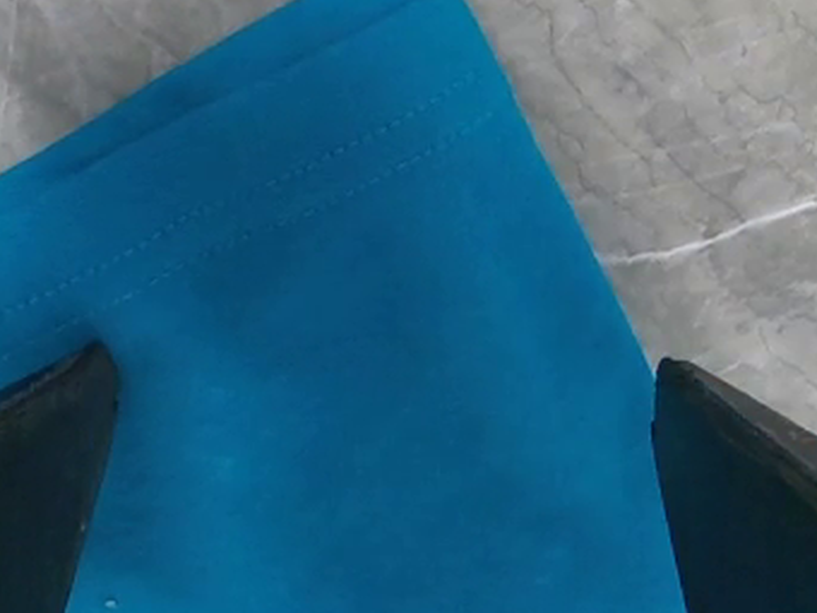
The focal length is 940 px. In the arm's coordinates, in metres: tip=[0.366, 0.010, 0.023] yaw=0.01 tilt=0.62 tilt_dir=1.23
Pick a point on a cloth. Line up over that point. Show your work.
Cloth: pixel (376, 604)
Spot straight below the gripper: (367, 350)
Offset right in the picture ~ 0.001 m
Offset up in the picture ~ -0.052 m
Picture right, in the arm's axes = (cos(yaw), sin(yaw)) = (cos(0.01), sin(0.01)) = (1.000, 0.010)
Picture up, in the arm's axes = (-sin(yaw), cos(yaw)) = (-0.010, 1.000)
Move = offset right * picture right + offset up * picture up = 0.001 * (1.000, 0.010) + (-0.052) * (-0.010, 1.000) = (0.002, -0.052) m
Target = tip + move = (0.366, 0.010) + (0.002, -0.052) = (0.368, -0.042) m
Length of the move = sqrt(0.002**2 + (-0.052)**2) = 0.052 m
Already lined up (within 0.02 m)? 0.052 >= 0.02, so no
